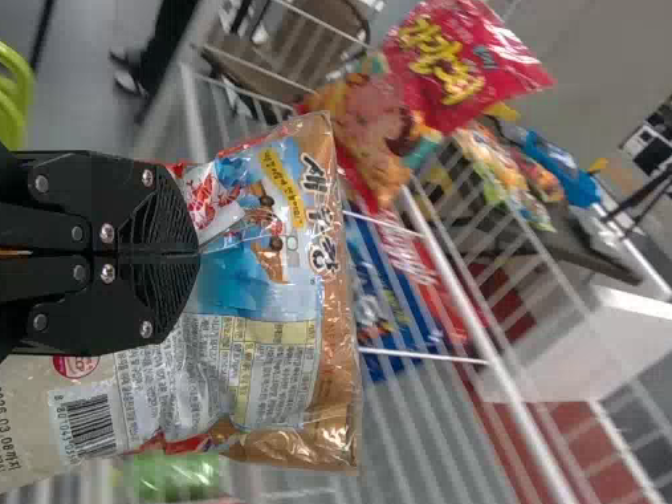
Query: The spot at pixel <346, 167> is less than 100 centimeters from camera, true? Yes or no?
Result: yes
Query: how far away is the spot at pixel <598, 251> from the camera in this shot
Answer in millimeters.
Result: 1446
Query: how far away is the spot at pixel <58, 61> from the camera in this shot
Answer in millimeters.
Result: 2063
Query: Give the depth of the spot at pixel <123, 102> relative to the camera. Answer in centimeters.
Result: 209.2
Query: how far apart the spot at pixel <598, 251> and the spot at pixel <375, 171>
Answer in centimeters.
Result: 116.5
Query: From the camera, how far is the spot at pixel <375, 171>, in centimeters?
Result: 52.7
